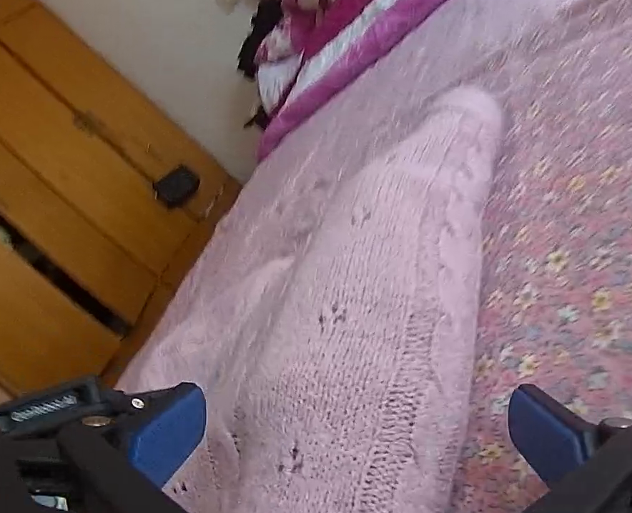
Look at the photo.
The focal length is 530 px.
Pixel x=111, y=338 is at a depth of 1.96 m.
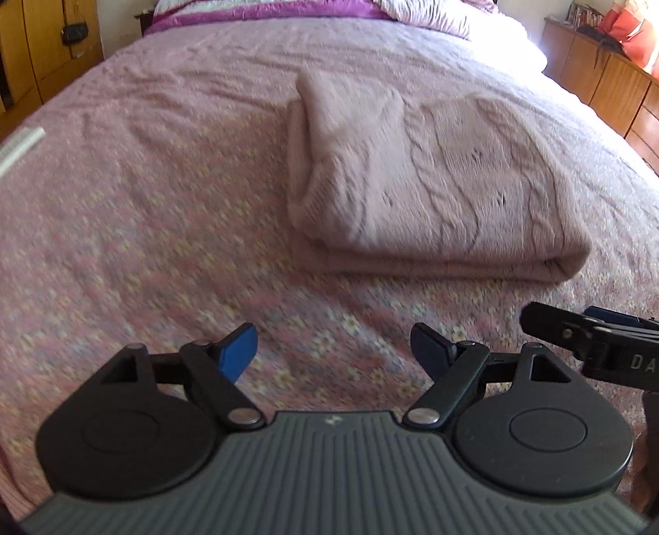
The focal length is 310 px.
Pixel x=214, y=163 is at a depth of 0.22 m.
